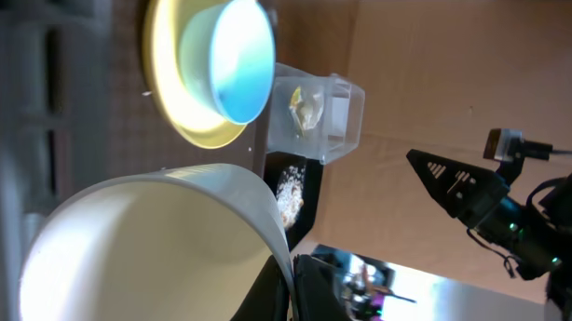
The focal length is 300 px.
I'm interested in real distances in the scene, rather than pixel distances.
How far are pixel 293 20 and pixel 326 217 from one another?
2.355ft

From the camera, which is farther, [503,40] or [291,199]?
[503,40]

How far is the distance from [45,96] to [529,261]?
50.2cm

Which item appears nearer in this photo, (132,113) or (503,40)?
(132,113)

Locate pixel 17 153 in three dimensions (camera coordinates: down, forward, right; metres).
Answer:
(-0.004, 0.178, -0.160)

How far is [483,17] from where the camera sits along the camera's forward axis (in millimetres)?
828

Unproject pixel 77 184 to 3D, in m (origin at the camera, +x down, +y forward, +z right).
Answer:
(0.017, 0.216, -0.150)

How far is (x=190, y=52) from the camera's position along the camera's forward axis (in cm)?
25.9

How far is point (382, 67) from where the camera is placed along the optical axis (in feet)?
3.073

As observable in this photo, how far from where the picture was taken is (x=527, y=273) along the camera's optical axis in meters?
0.369

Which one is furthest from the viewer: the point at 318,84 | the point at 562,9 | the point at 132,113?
the point at 562,9

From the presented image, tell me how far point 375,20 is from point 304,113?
1.961ft

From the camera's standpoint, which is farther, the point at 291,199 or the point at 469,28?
the point at 469,28

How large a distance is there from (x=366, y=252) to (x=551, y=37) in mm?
795

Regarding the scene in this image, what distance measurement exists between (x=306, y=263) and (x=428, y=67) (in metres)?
0.955

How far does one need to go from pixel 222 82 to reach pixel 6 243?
235 millimetres

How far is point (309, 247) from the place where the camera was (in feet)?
3.061

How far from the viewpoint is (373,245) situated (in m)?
1.013

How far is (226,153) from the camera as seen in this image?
0.390 metres

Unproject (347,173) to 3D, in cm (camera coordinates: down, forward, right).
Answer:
(4.4, 102.0, 20.5)

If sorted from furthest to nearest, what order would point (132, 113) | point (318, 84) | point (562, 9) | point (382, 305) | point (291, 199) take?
point (382, 305) → point (562, 9) → point (291, 199) → point (318, 84) → point (132, 113)

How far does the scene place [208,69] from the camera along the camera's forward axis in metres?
0.254

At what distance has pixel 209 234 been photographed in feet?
0.472
